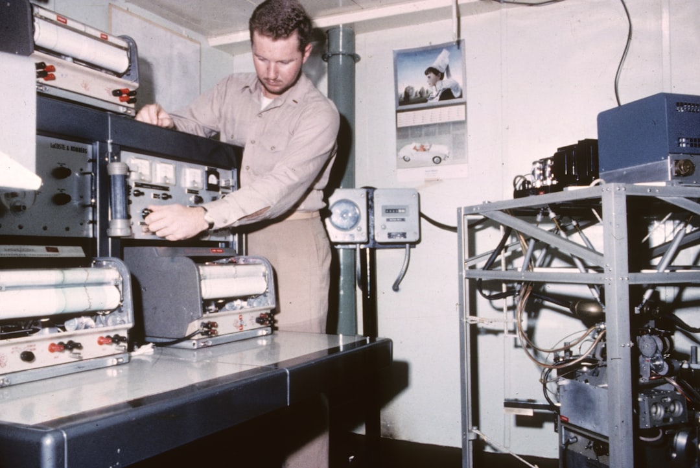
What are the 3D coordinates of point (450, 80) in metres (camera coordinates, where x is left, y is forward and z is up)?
(-0.62, 3.10, 0.94)

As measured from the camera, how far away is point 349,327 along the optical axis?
296 cm

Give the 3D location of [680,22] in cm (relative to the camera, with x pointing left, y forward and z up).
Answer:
(-175, 268, 112)

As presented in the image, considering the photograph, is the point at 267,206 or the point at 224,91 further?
the point at 224,91

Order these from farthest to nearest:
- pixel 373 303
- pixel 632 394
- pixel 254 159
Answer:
1. pixel 373 303
2. pixel 254 159
3. pixel 632 394

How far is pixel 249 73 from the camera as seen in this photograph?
233 centimetres

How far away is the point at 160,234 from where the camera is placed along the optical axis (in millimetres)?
1636

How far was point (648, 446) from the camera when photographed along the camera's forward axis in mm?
1938

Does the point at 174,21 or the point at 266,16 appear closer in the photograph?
the point at 266,16

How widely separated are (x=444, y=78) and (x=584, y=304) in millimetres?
1610

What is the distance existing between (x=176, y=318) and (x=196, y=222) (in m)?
0.31

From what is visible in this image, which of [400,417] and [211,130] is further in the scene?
[400,417]

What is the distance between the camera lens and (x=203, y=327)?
1.56 m

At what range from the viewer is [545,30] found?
2924 mm

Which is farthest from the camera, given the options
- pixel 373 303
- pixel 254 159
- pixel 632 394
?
pixel 373 303

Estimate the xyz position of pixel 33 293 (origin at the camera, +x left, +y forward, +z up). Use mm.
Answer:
(725, 1162, -137)

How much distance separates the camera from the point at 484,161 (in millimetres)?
3027

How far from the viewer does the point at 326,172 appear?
87.8 inches

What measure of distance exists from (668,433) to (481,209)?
1151 millimetres

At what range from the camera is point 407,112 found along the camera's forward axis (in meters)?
3.19

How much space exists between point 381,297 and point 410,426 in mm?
811

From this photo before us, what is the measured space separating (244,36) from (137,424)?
2.92 metres

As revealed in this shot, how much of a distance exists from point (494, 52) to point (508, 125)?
1.46 ft
